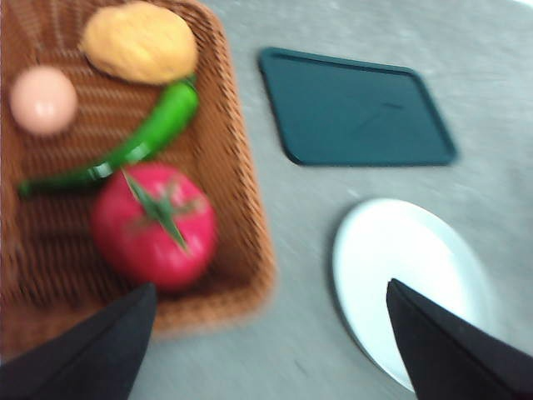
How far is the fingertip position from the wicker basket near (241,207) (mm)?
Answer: 171
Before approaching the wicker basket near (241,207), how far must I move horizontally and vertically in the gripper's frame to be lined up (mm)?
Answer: left 25 and down 36
